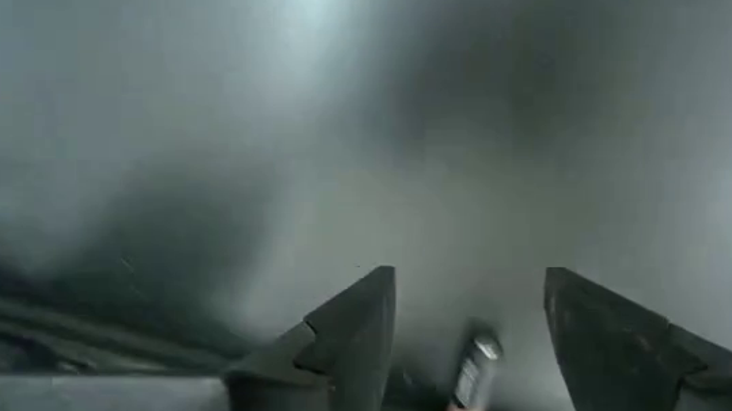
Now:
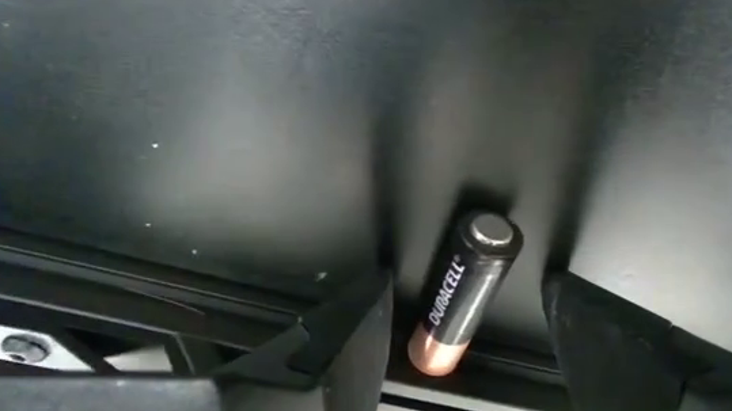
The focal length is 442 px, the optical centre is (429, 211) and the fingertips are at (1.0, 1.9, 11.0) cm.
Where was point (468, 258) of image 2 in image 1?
[478, 358]
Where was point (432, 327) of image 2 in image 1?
[460, 404]
